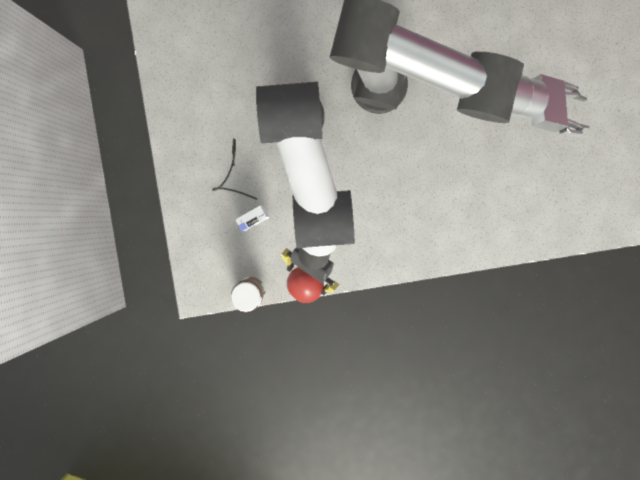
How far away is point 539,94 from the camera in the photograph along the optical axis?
5.667ft

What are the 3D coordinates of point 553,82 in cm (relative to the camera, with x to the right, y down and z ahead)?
(44.7, -30.1, 178.2)

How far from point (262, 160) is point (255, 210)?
151mm

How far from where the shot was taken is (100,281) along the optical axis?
9.332 feet

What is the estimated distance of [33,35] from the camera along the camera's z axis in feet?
8.36

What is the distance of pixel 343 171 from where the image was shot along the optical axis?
217.3cm

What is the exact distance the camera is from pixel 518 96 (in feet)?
5.59

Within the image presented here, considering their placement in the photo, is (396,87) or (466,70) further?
(396,87)

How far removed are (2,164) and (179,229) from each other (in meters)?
0.43

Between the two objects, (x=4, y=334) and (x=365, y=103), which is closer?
(x=4, y=334)

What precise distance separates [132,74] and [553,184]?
5.109 feet

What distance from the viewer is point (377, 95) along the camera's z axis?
2.03 metres

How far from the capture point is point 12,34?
2.36m

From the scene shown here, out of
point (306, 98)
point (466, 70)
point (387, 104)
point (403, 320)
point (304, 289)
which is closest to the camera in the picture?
point (306, 98)

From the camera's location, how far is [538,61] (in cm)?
216.4

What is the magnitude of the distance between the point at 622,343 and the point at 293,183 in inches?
74.59

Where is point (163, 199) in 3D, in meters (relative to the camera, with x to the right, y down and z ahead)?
(-0.366, -0.095, 2.177)

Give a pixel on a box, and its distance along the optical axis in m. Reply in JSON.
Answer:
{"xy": [252, 218], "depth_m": 2.083}
